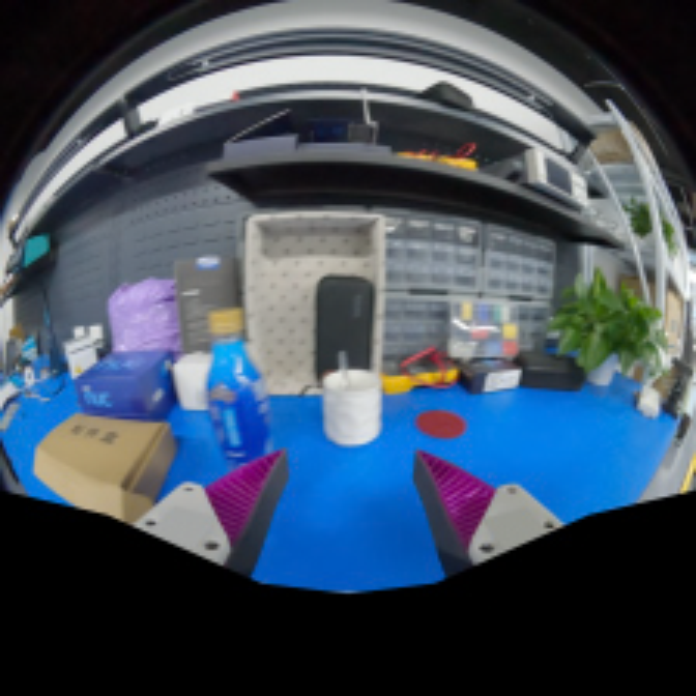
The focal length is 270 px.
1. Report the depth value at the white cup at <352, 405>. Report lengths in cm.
Roughly 36.1 centimeters.
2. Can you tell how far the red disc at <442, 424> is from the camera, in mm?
432 millimeters from the camera.
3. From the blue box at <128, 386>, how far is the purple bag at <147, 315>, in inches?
It's about 8.4 inches.
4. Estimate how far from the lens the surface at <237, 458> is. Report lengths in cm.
23.7 centimeters from the camera.
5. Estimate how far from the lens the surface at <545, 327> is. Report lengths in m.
That's 0.631 meters.
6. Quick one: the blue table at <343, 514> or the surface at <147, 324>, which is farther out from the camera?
The surface at <147, 324> is more distant.
